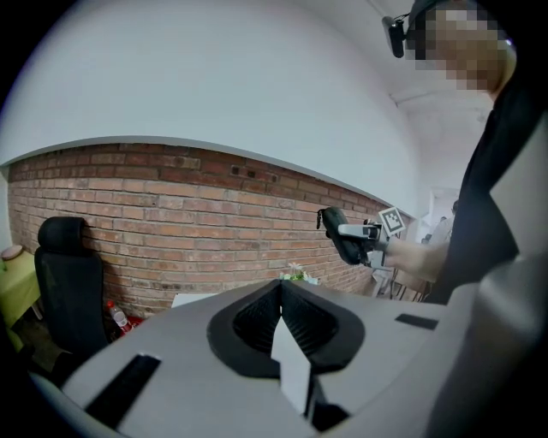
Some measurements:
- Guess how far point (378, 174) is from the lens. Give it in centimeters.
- 84.5 cm
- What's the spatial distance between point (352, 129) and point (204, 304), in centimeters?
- 98.8 cm
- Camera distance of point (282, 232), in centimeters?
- 71.5 cm
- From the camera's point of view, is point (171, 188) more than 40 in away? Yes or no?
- no
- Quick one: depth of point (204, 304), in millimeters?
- 66 mm
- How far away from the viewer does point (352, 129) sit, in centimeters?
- 64.4 cm
